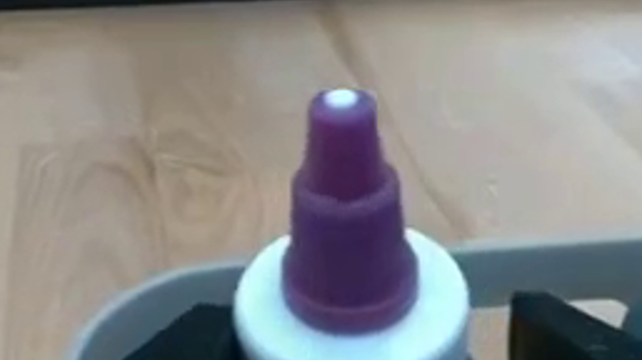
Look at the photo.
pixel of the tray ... (133,318)
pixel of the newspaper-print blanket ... newspaper-print blanket not visible
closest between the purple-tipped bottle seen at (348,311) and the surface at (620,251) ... purple-tipped bottle seen at (348,311)
